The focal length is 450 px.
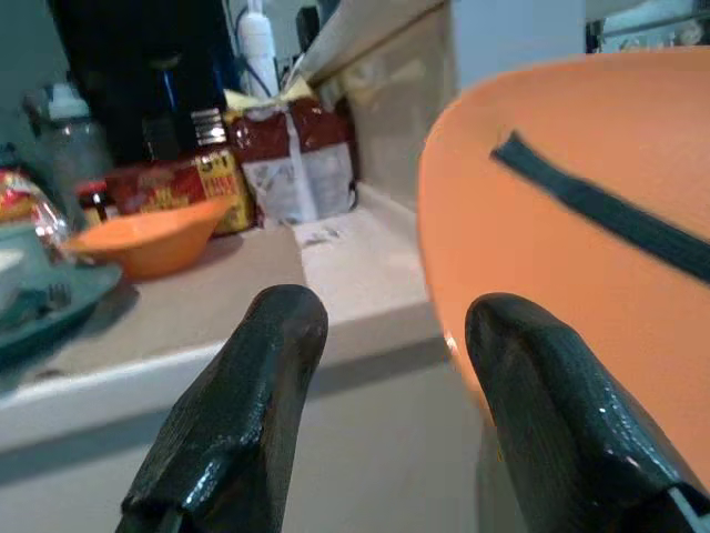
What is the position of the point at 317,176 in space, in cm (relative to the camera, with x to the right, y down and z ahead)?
(-5.8, -12.8, 63.6)

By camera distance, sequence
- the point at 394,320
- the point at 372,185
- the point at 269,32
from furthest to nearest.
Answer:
the point at 269,32, the point at 372,185, the point at 394,320

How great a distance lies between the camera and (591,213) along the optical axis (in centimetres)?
16.1

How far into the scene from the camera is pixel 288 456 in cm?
7.7

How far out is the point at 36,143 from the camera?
2.220 feet

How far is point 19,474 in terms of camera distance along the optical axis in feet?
1.12

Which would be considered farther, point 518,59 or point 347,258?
point 347,258

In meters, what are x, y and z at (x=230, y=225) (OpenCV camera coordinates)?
(-0.185, -0.060, 0.654)

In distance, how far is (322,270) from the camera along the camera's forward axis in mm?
437

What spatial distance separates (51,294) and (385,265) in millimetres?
344

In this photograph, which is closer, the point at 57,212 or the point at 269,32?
the point at 57,212

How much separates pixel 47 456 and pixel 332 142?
1.548 ft

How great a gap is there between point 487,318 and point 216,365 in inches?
2.09

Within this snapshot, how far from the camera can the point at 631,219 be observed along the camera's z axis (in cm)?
15.7

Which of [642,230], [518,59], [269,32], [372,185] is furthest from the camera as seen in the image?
[269,32]

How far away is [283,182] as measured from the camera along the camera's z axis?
0.63 metres

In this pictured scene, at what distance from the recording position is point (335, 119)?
0.63 m

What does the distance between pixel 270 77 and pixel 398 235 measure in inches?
18.86

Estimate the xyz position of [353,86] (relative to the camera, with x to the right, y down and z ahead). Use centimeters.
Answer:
(-0.7, -24.1, 60.0)

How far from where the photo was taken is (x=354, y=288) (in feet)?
1.27

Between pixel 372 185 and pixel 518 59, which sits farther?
pixel 372 185

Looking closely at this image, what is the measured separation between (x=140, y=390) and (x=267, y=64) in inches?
25.69

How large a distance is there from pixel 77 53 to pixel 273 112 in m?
0.45
